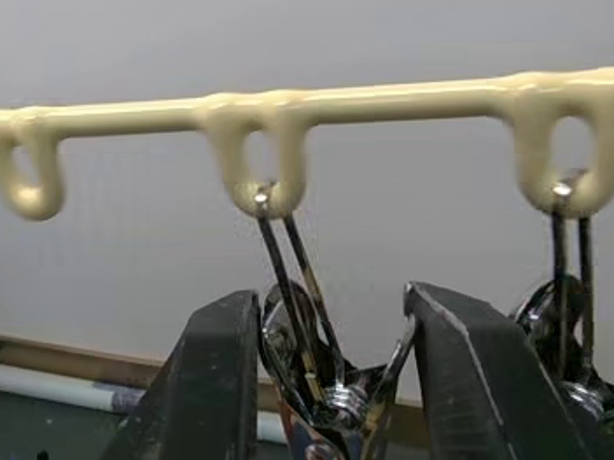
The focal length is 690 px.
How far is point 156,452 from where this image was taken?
65 millimetres

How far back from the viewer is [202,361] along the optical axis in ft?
0.251

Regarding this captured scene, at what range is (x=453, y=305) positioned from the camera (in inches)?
3.75

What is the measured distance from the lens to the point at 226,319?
8.5 centimetres

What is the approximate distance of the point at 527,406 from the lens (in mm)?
71

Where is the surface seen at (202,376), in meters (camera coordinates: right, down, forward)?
(-0.012, 0.016, 0.074)

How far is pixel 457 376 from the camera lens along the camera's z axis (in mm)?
83

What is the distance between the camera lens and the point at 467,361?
8.1cm

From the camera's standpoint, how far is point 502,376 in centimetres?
7.6

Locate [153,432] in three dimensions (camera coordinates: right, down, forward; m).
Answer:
(-0.016, 0.021, 0.068)

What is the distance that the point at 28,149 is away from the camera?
13.5 centimetres

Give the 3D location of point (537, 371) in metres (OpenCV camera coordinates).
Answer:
(0.025, 0.016, 0.077)
